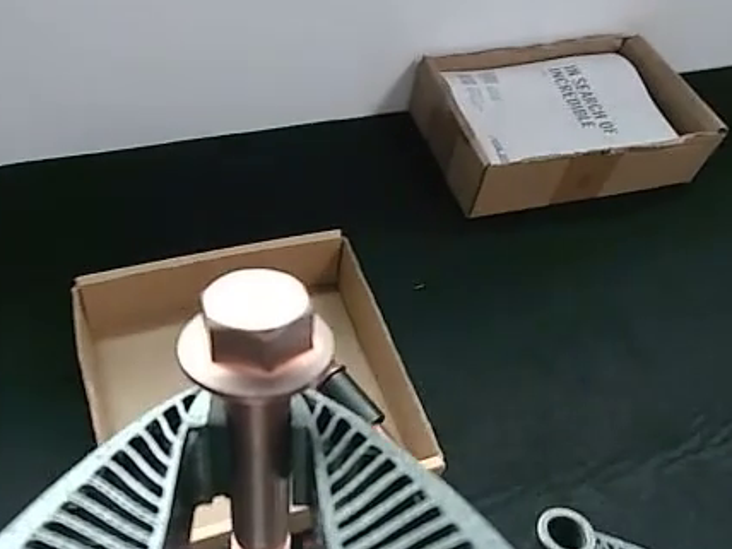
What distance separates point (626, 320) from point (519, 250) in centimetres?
8.6

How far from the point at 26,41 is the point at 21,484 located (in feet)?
0.91

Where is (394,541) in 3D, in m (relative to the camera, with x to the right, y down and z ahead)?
(0.003, 0.032, 0.095)

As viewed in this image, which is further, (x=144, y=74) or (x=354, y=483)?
(x=144, y=74)

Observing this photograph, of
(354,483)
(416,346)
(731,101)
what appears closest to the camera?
(354,483)

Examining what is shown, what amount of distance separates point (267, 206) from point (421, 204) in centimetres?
11.4

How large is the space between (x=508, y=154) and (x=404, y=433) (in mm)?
228

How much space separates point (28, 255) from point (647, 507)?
0.40 m

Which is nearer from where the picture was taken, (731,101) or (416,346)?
(416,346)

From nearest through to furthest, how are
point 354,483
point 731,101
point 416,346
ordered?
point 354,483 → point 416,346 → point 731,101

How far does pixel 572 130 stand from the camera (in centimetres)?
61.5

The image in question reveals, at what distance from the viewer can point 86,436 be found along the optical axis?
1.373 ft

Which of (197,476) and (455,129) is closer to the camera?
(197,476)

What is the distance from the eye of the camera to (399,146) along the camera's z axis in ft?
2.02

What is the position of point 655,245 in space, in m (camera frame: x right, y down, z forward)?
(0.214, -0.021, 0.594)

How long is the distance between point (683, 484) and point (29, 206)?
447mm

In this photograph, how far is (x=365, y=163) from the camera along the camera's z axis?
59.6 centimetres

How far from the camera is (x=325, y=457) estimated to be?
0.11 metres

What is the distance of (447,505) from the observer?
0.10 meters

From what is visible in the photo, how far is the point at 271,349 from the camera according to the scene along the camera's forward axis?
109 mm

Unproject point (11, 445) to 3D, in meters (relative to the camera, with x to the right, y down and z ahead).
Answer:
(-0.191, 0.092, 0.407)

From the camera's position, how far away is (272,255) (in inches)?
18.71

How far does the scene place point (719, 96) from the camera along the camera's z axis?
739 mm
